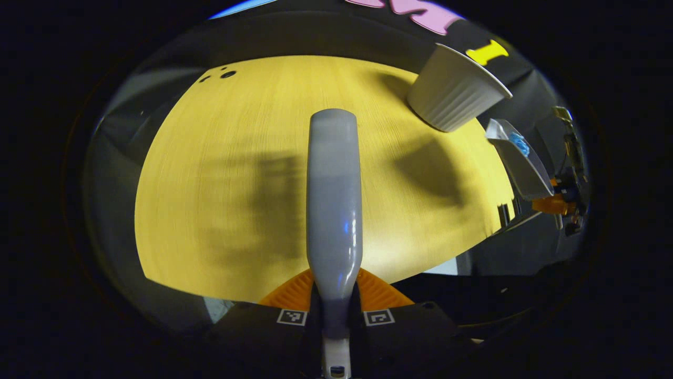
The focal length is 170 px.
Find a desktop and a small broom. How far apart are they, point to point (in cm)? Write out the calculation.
Desktop: pixel (221, 184), depth: about 21.5 cm
Small broom: pixel (334, 200), depth: about 10.5 cm
Difference in the image plane: about 17.6 cm
Depth difference = 21.5 - 10.5 = 11.0 cm
Straight-line distance = sqrt(difference in the image plane^2 + depth difference^2) = sqrt(17.6^2 + 11.0^2) = 20.8 cm
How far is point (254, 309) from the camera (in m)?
0.06
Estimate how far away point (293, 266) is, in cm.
20.2
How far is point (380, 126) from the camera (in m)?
0.30
